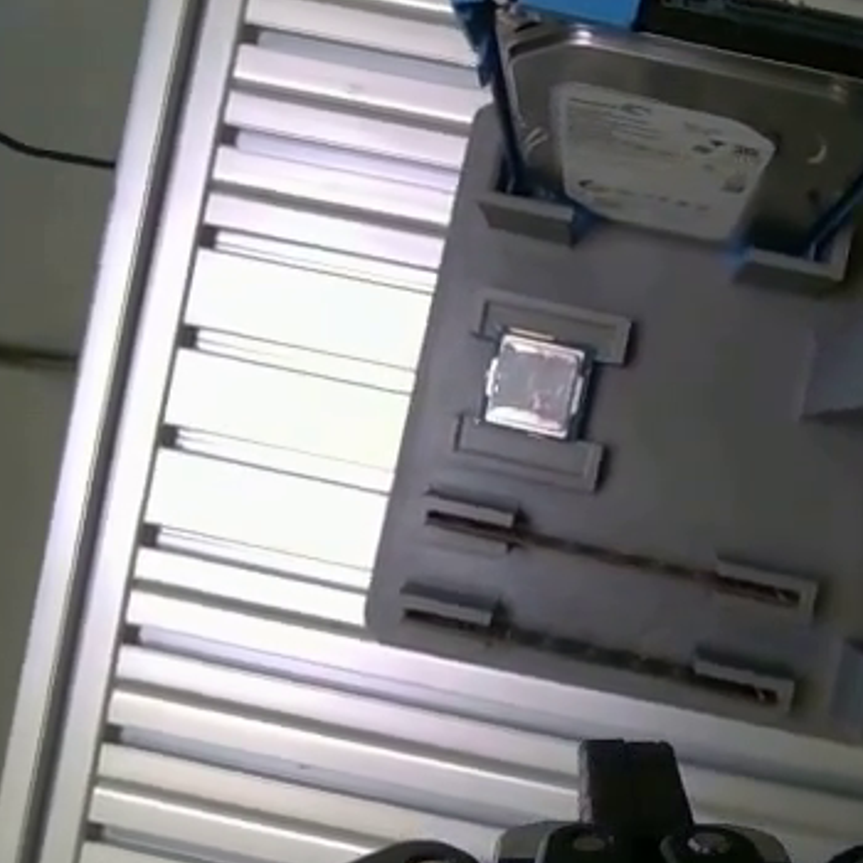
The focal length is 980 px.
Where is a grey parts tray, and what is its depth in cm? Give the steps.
Pixel: (691, 548)
Opposite edges: (641, 695), (734, 267)
Size in pixels = sqrt((734 - 641)^2 + (695 - 267)^2) = 438 px
Real size: about 16.3 cm
Depth = focal length * real size / size in pixels = 980 * 16.3 / 438 = 36.5 cm
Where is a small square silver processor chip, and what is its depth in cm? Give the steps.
Pixel: (538, 376)
Opposite edges: (486, 374), (583, 395)
Size in pixels = sqrt((583 - 486)^2 + (395 - 374)^2) = 99 px
Real size: about 3.6 cm
Depth = focal length * real size / size in pixels = 980 * 3.6 / 99 = 35.6 cm
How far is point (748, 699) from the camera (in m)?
0.346
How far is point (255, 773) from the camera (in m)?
0.380
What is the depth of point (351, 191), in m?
0.372
